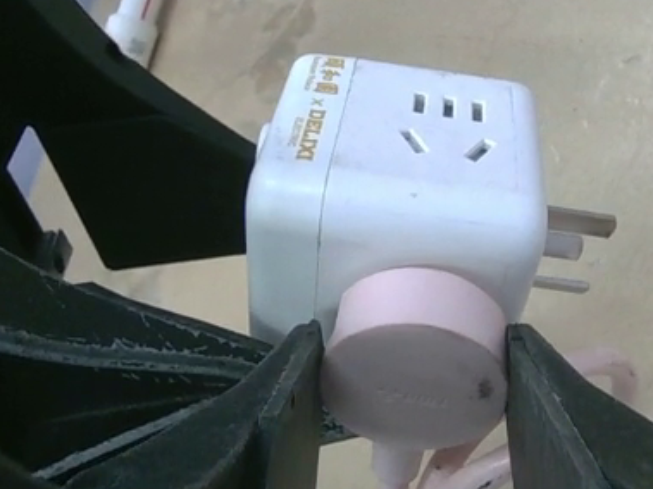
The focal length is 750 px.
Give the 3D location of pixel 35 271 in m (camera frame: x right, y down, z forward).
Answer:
(-0.050, 0.004, 0.137)

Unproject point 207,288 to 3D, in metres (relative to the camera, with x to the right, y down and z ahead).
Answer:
(-0.064, 0.024, 0.430)

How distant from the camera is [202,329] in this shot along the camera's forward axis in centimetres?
15.2

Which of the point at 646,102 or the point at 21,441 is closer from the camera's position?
the point at 21,441

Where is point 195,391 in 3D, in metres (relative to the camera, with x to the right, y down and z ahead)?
(-0.025, 0.029, 0.156)

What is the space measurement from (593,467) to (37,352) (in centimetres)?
9.4

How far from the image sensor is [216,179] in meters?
0.204

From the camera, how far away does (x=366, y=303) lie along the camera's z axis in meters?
0.137

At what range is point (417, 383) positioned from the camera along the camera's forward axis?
0.136 meters

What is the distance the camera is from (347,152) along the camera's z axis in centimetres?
14.4

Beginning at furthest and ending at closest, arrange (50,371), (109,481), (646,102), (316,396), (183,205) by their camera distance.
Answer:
1. (646,102)
2. (183,205)
3. (50,371)
4. (316,396)
5. (109,481)

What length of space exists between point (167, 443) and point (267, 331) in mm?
66

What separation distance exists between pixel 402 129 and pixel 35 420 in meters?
0.092

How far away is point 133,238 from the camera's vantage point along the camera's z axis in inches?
8.56

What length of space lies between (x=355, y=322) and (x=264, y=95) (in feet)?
1.032

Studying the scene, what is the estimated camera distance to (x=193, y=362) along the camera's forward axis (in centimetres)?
14.8

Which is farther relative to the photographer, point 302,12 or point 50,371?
point 302,12

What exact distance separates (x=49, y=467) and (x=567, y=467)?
0.114 m

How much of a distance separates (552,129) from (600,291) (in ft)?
0.224

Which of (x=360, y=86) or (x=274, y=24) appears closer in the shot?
(x=360, y=86)

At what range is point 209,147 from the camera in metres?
0.197

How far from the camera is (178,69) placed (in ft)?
1.674

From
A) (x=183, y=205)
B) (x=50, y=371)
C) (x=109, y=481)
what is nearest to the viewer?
(x=109, y=481)
